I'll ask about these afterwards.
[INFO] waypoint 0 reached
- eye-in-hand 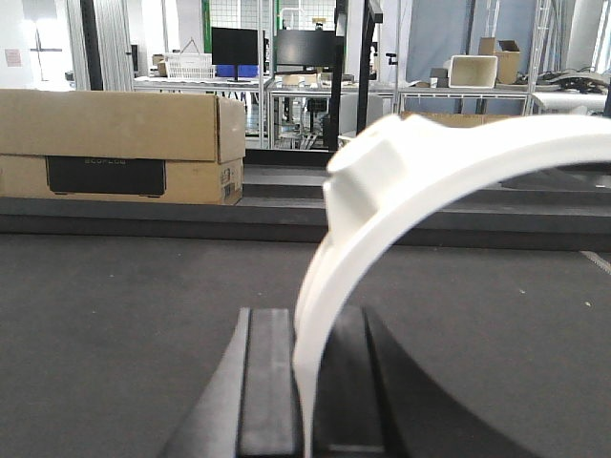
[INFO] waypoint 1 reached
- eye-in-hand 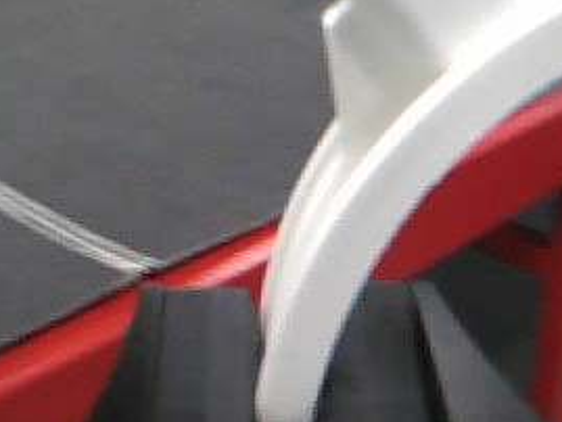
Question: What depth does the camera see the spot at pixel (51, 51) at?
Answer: 1010 millimetres

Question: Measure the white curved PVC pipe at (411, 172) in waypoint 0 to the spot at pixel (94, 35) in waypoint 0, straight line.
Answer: 2002 millimetres

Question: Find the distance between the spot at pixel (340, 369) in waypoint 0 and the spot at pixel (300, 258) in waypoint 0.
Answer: 797 millimetres

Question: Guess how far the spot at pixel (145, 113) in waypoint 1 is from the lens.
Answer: 940 millimetres

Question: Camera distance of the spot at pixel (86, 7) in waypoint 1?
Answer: 1077 millimetres

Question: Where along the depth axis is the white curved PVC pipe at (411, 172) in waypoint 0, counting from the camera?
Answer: 85 millimetres

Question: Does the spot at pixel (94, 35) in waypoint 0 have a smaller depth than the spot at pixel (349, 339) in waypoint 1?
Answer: no

